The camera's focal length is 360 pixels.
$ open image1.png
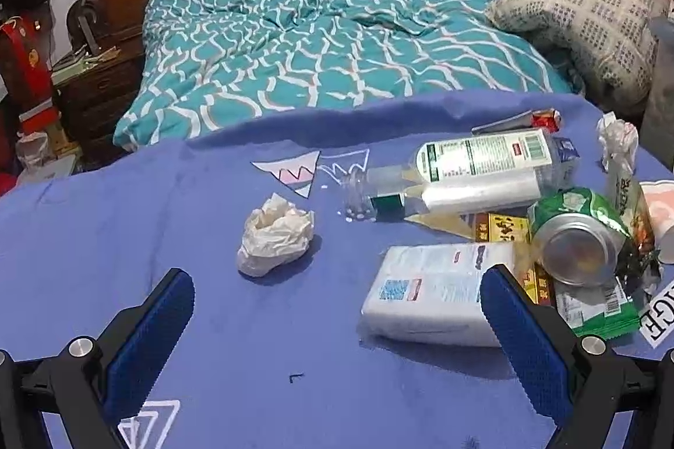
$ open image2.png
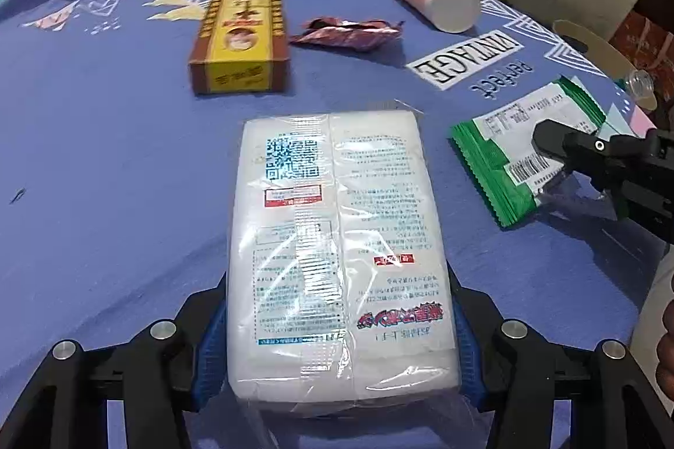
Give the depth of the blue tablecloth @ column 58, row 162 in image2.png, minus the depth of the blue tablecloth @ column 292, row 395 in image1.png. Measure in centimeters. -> -4 centimeters
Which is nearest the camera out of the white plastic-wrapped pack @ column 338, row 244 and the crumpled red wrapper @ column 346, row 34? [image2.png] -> the white plastic-wrapped pack
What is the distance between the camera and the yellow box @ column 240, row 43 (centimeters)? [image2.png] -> 20 centimeters
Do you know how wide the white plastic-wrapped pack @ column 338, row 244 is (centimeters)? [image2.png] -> 6 centimeters
